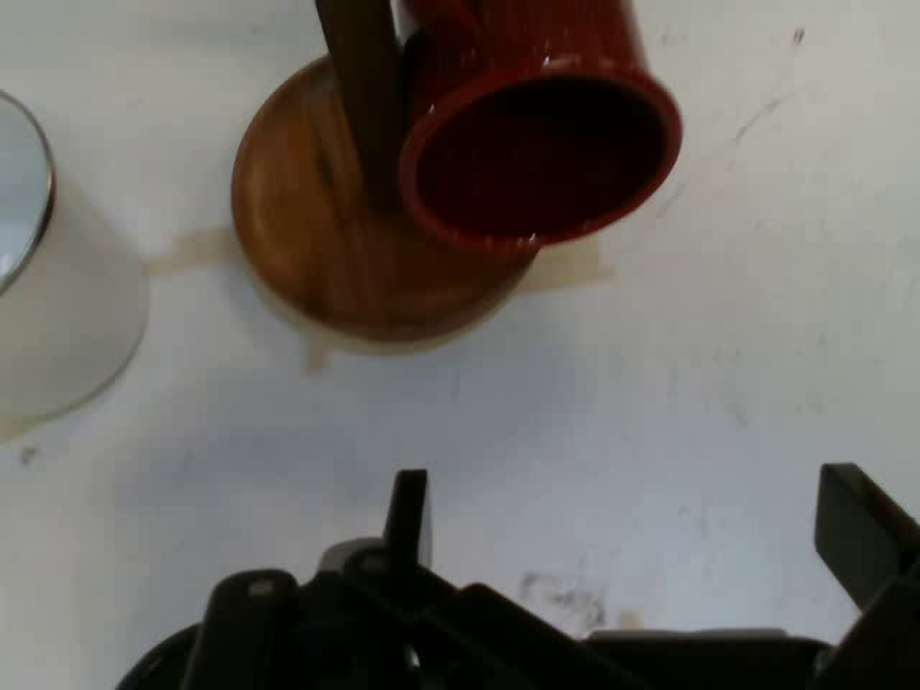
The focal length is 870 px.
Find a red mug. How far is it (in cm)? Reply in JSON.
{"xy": [544, 135], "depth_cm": 36.5}
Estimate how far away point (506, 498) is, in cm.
35.2
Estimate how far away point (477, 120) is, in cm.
37.1
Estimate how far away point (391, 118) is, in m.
0.327
